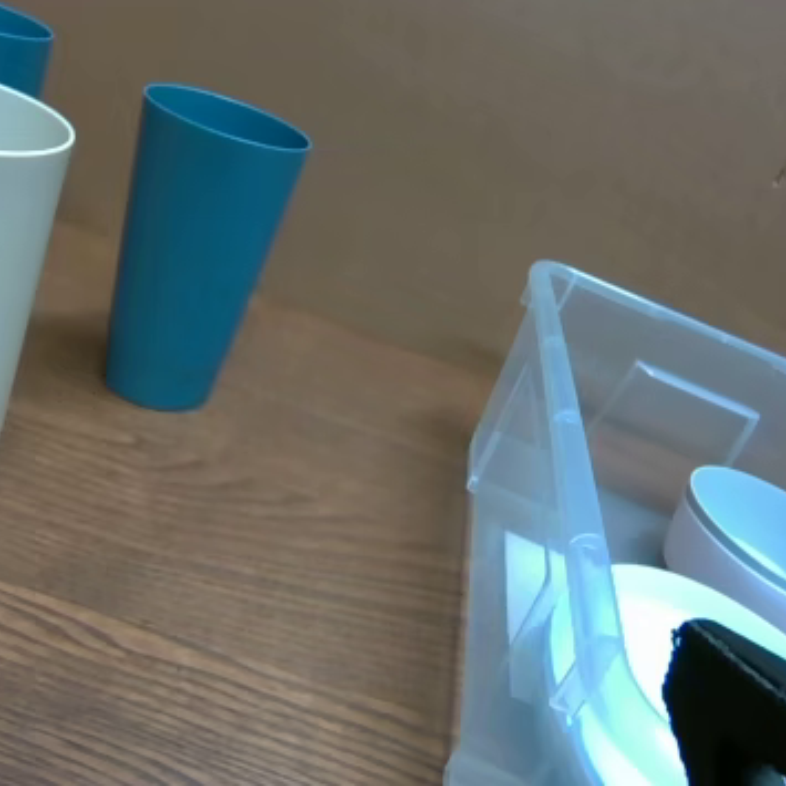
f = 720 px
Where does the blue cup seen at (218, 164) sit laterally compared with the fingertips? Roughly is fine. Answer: 5 centimeters to the left
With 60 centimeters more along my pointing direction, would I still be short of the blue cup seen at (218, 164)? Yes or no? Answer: No
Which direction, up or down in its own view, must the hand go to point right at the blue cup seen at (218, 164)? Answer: Up
